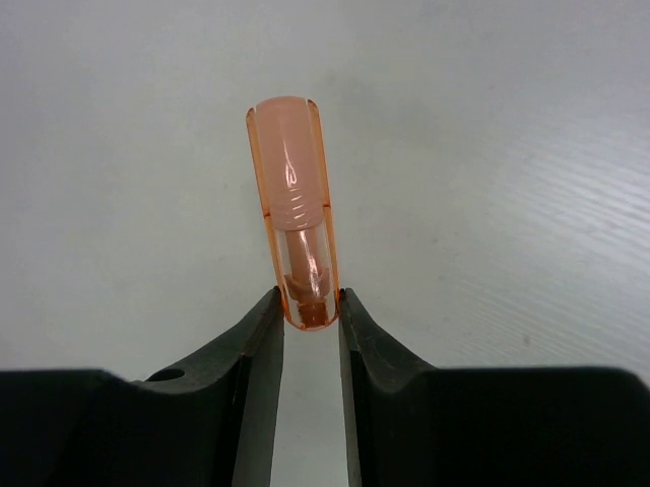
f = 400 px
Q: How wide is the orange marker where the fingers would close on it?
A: 2.5 cm.
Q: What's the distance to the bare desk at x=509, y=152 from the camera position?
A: 19.4 cm.
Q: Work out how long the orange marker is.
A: 8.5 cm.
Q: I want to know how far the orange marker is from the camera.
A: 14.4 cm.
